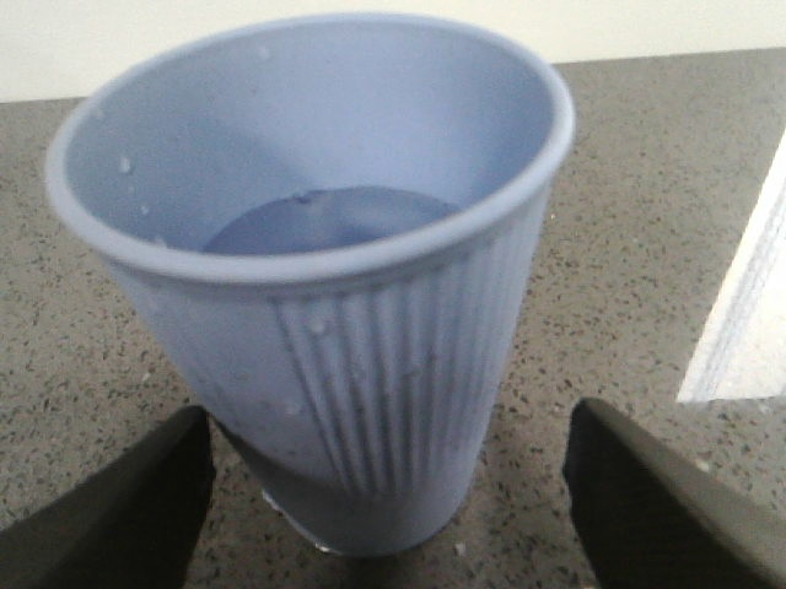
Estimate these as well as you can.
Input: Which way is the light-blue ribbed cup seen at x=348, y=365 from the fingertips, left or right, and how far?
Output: 0.8 centimeters to the left
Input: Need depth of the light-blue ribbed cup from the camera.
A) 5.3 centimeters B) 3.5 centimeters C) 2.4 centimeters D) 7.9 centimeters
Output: D
